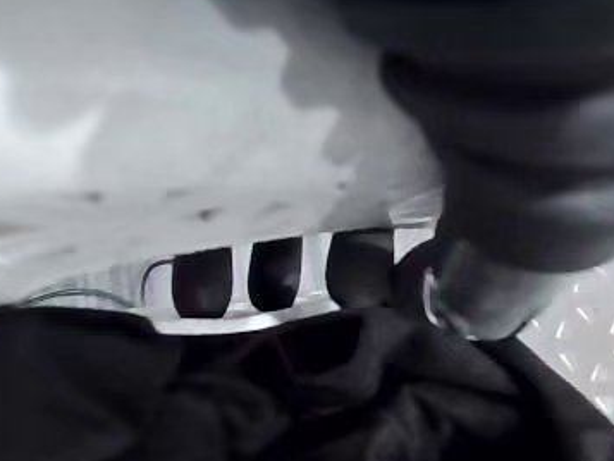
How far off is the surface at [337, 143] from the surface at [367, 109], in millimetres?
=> Approx. 6 mm.
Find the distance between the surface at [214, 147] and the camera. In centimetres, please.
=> Approx. 6.0 cm.
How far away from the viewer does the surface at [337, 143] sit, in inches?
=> Approx. 2.7 in.
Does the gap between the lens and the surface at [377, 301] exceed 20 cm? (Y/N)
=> N.
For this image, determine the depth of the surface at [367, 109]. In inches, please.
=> Approx. 2.6 in.
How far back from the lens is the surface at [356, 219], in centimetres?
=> Approx. 8.9 cm.
